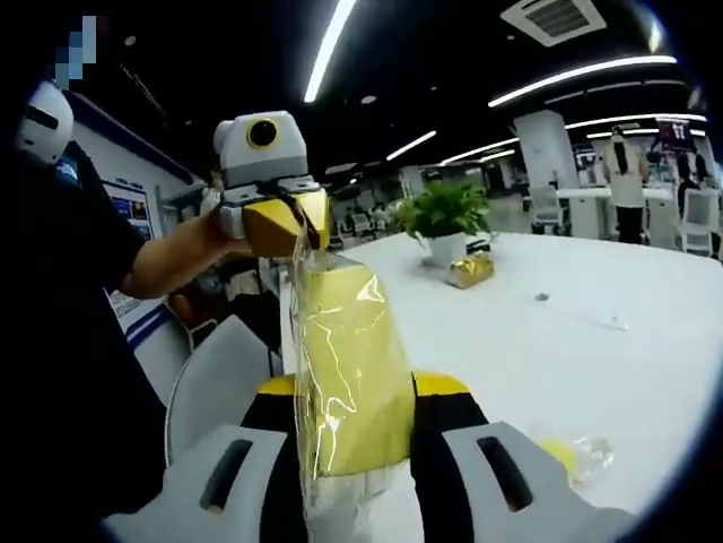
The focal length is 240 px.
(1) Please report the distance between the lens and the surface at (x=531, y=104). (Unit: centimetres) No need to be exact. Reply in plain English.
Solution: The image puts the surface at (x=531, y=104) at a depth of 319 centimeters.
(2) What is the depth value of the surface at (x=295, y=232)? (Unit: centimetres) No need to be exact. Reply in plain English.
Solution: The camera is separated from the surface at (x=295, y=232) by 9 centimeters.
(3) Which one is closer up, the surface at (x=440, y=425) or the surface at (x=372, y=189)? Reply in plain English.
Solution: Depth-wise, of the surface at (x=440, y=425) and the surface at (x=372, y=189), the nearer is the surface at (x=440, y=425).
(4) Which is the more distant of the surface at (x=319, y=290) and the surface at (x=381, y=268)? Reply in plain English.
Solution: Between the surface at (x=319, y=290) and the surface at (x=381, y=268), the greater distance from the camera belongs to the surface at (x=381, y=268).
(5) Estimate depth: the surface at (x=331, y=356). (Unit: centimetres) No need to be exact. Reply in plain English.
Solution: The z-distance from the camera to the surface at (x=331, y=356) is 8 centimeters.
